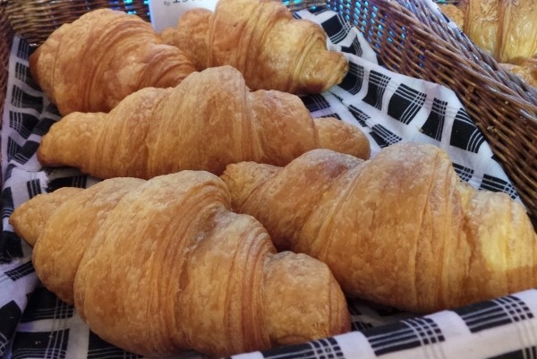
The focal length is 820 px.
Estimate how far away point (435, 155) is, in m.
0.348
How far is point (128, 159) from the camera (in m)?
0.417
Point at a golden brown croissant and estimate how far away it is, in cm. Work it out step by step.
Position in the image: (193, 131)
Edges: (40, 144), (357, 128)
Size in the image = √((357 − 40)² + (144 − 128)²) = 317 px
True size ≈ 16.0 cm
Distance from the camera = focal length × true size / size in the image = 820 × 16.0 / 317 = 41.4 cm
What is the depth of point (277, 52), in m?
0.501
